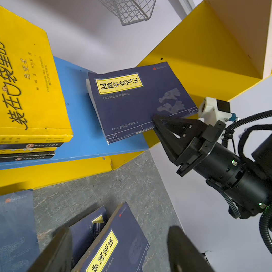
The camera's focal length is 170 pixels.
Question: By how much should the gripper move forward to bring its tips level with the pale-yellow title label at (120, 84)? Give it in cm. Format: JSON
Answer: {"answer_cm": 26.2}

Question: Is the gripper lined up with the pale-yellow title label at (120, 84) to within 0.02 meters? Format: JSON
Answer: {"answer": false}

